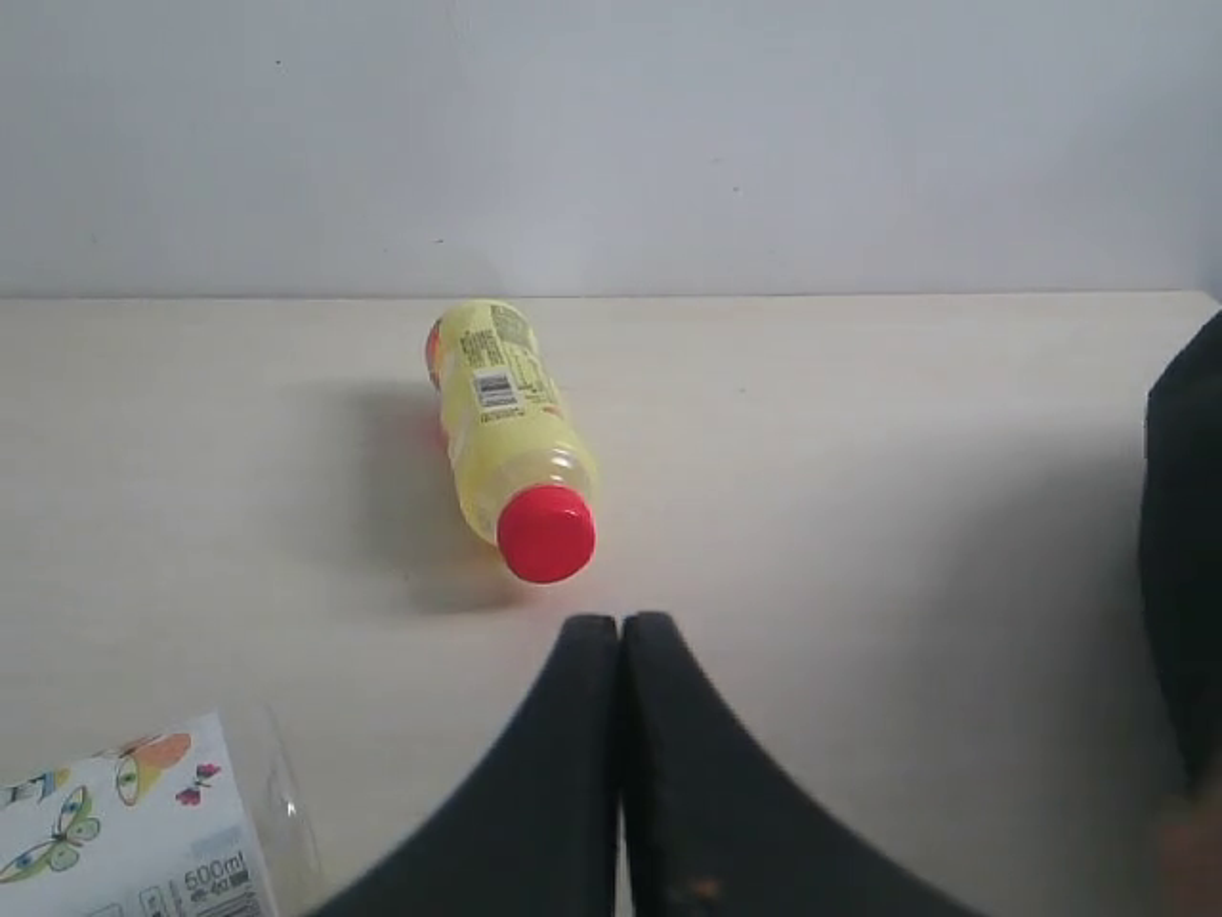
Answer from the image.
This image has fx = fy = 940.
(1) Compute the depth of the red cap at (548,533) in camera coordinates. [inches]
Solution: 14.7 inches.
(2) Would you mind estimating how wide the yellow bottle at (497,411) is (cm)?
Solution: 5.8 centimetres.
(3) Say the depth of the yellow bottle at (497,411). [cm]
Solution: 42.2 centimetres.
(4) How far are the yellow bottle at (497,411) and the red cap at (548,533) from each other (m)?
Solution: 0.074 metres.
